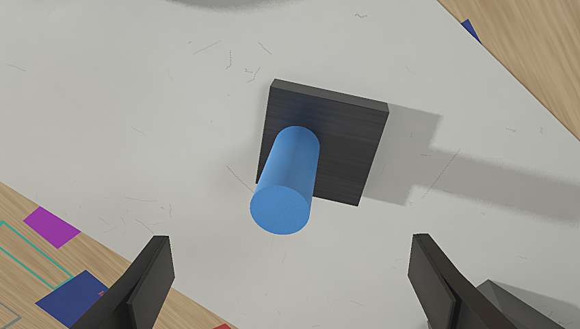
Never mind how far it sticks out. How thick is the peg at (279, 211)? 1.1 inches.
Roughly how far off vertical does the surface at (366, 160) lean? 90 deg.
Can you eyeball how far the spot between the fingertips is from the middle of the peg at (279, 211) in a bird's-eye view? 0.4 inches.
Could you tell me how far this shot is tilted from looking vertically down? 31 deg.
